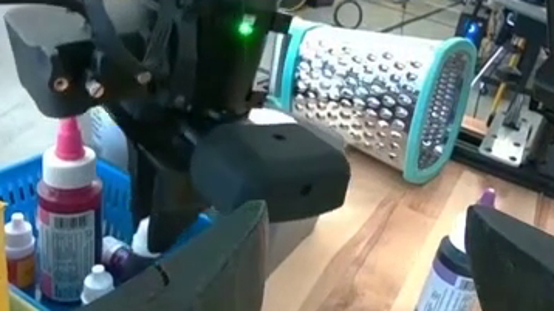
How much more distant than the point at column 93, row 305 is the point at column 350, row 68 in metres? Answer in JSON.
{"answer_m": 0.460}

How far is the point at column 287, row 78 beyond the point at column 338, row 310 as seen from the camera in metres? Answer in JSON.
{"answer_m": 0.238}

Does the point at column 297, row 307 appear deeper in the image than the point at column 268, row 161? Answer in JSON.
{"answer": true}

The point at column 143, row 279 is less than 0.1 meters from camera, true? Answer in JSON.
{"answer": true}

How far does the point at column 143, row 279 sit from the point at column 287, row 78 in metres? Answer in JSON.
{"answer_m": 0.533}

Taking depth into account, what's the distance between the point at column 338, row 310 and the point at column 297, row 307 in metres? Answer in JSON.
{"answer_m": 0.029}

